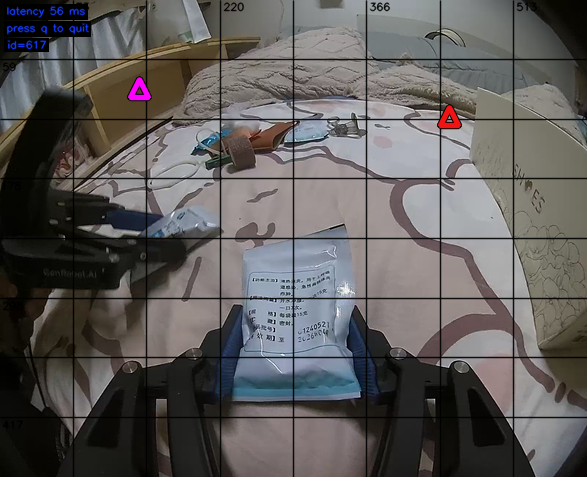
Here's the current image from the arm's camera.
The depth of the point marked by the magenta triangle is 0.604 meters.
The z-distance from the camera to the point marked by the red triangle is 0.299 meters.
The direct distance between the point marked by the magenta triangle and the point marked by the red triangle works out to 1.112 meters.
